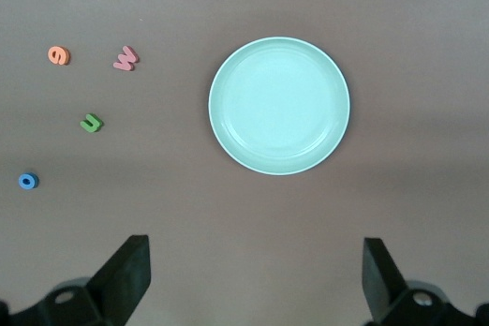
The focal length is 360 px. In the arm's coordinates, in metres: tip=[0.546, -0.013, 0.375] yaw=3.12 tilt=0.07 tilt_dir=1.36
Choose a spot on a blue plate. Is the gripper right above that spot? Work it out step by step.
Blue plate: at (279, 97)
Where the gripper would land: (276, 107)
Gap right in the image ≈ 0.005 m
Gap up in the image ≈ 0.014 m
Image right, in the arm's axes = (cos(yaw), sin(yaw)) = (cos(3.12), sin(3.12)) = (-1.000, 0.022)
Image up, in the arm's axes = (-sin(yaw), cos(yaw)) = (-0.022, -1.000)
Move = gap right × image right + gap up × image up = 0.005 × (-1.000, 0.022) + 0.014 × (-0.022, -1.000) = (-0.005, -0.014) m
New position = tip + move = (0.546, -0.013) + (-0.005, -0.014) = (0.541, -0.027) m
Length of the move = √((-0.005)² + (-0.014)²) = 0.015 m
Lined up (within 0.02 m)? 0.015 < 0.02, so yes
